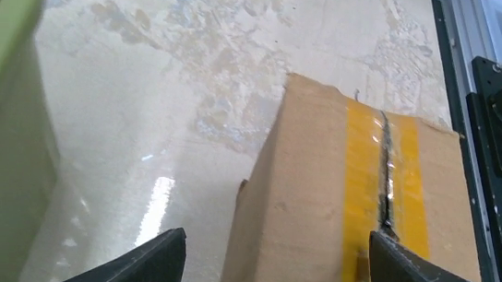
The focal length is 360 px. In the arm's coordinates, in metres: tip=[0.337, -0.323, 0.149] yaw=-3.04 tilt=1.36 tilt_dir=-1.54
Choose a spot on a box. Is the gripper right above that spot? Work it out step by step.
Box: pixel (346, 169)
Where the gripper would land: (275, 238)
Error right in the image ≈ 0.032 m
Error up in the image ≈ 0.036 m
Image right, in the arm's axes = (cos(yaw), sin(yaw)) = (cos(-3.04), sin(-3.04)) = (-0.995, -0.101)
Image up, in the arm's axes = (-sin(yaw), cos(yaw)) = (0.101, -0.995)
Move = error right × image right + error up × image up = 0.032 × (-0.995, -0.101) + 0.036 × (0.101, -0.995) = (-0.028, -0.039) m
Target = tip + move = (0.337, -0.323) + (-0.028, -0.039) = (0.309, -0.362) m
Length of the move = √((-0.028)² + (-0.039)²) = 0.048 m
Lined up (within 0.02 m)? 0.048 ≥ 0.02, so no
